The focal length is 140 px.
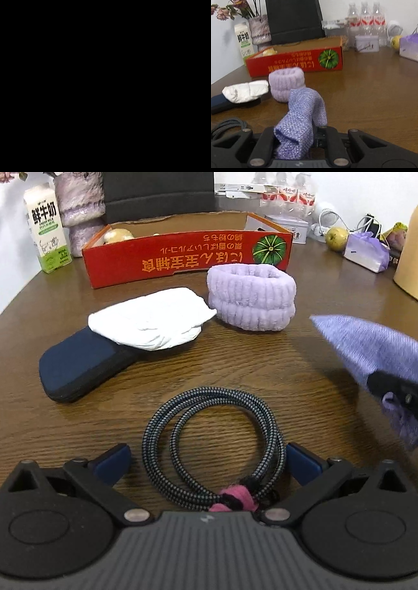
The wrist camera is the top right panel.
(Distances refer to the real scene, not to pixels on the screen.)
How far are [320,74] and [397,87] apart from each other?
212 mm

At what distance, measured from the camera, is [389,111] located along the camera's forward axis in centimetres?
21.2

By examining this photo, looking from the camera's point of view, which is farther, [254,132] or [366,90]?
[366,90]

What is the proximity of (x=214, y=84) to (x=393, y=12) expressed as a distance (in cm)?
91.2

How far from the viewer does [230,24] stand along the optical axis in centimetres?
78.1

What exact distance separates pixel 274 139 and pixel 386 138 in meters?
0.152

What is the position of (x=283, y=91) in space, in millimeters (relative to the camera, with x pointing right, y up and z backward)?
(-59, -15, -263)

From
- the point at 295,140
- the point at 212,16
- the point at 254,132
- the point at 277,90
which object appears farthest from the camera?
the point at 212,16

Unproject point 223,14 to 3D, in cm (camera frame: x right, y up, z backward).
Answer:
(-42.8, 34.2, -52.7)

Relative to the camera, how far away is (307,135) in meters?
0.086

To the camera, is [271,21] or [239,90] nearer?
[239,90]

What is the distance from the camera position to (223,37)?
2.731ft

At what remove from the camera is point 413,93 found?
24.2cm

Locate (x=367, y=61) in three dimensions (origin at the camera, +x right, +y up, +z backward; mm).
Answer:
(179, 75, -453)

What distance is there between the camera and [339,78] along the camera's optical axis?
1.192ft

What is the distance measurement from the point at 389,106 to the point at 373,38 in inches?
16.05

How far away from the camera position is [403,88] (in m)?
0.265

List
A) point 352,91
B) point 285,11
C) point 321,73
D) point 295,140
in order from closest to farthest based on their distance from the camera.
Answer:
point 295,140
point 352,91
point 321,73
point 285,11

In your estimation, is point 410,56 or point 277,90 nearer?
point 277,90

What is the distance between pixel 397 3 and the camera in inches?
21.45

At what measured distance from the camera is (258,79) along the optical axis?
1.502 feet

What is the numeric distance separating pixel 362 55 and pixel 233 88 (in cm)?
45.2

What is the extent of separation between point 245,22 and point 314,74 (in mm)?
530
